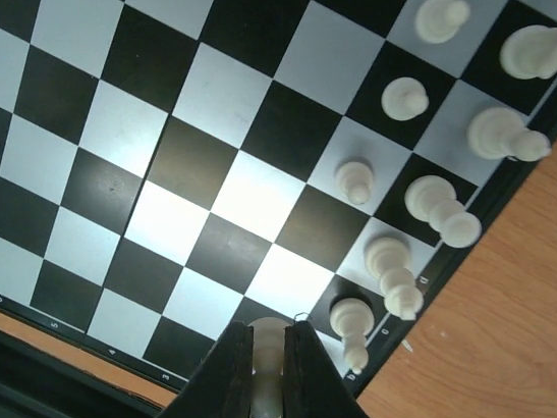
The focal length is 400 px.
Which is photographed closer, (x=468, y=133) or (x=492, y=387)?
(x=468, y=133)

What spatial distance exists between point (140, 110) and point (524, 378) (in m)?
0.235

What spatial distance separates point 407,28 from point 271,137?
65 mm

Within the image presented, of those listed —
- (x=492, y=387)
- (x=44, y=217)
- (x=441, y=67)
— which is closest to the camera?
(x=441, y=67)

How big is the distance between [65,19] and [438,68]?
0.481ft

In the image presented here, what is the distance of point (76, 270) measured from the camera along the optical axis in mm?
194

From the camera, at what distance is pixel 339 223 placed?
0.174 metres

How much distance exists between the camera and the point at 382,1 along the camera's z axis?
144mm

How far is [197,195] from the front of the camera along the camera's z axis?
0.175 metres

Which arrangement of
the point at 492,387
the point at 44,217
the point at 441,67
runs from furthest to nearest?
the point at 492,387, the point at 44,217, the point at 441,67

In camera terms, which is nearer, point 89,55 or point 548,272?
point 89,55

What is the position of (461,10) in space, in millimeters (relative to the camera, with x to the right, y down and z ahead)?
(57, -61, 123)

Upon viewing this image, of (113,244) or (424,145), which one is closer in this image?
(424,145)

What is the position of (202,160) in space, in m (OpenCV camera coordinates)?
(-0.033, -0.021, 0.169)

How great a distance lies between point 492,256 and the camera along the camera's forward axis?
0.192 m

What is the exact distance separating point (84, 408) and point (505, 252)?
26.5 centimetres

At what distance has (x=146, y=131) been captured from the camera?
167 millimetres

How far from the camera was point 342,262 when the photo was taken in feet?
0.593

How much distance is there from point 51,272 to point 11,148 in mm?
63

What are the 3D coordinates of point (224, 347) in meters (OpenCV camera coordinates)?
(-0.010, 0.026, 0.077)

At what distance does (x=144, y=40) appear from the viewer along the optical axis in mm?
154

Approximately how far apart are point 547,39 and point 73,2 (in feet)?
0.559

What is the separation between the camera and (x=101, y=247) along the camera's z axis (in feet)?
0.617
